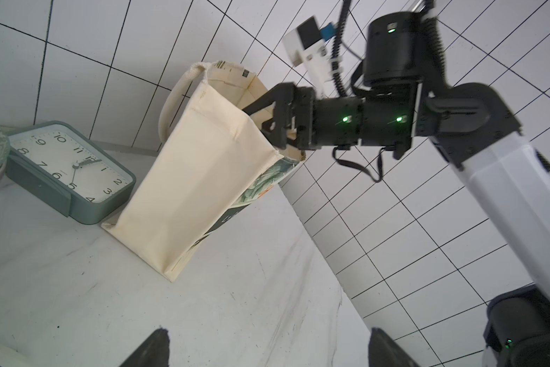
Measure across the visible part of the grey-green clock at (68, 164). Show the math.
Actual size ≈ 10.9 cm
Edges: (44, 201), (86, 138)
Size in the image = √((86 − 44)² + (201 − 138)²) = 76 px
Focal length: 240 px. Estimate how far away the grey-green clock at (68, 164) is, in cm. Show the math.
Distance = focal length × actual size ÷ size in the image = 240 × 10.9 ÷ 76 = 34.4 cm
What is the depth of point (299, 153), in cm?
32.2
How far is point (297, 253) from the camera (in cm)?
65.4
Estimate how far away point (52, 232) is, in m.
0.309
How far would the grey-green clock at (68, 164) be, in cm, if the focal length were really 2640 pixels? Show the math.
Distance = focal length × actual size ÷ size in the image = 2640 × 10.9 ÷ 76 = 378.6 cm
